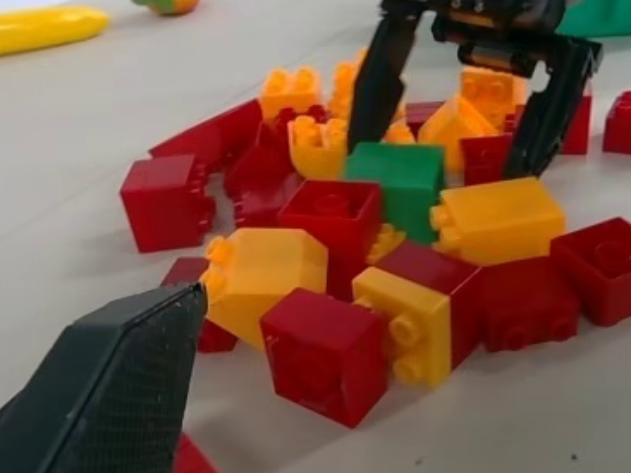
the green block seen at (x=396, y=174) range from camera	0.27m
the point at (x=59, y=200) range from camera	0.36m
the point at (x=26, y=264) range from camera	0.31m
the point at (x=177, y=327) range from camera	0.09m
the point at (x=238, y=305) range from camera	0.22m
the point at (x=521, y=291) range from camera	0.22m
